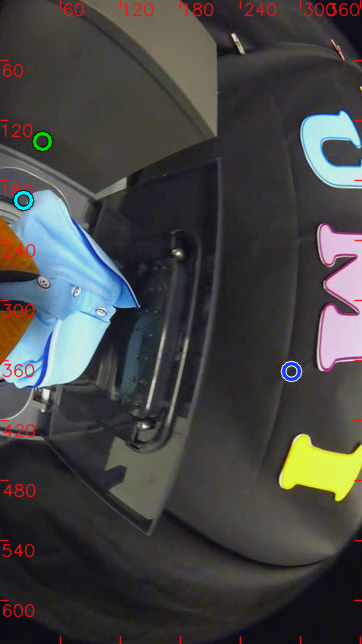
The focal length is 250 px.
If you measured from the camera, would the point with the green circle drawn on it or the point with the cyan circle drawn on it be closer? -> the point with the green circle drawn on it
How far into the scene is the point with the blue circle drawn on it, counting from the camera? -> approximately 55.1 cm
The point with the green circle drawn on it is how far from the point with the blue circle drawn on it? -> approximately 71.4 cm
